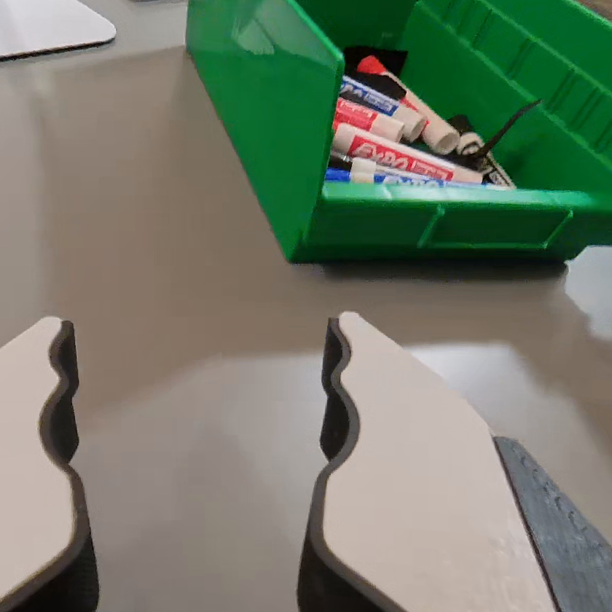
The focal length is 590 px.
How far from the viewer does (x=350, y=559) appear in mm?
71

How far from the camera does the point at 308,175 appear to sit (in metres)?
0.266

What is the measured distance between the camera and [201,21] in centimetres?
40.9

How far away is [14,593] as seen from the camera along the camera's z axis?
0.196ft

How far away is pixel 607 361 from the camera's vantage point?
0.325 metres

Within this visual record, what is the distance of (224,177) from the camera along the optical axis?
34.6 cm

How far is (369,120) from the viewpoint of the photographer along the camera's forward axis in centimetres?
40.6

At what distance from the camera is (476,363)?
292mm
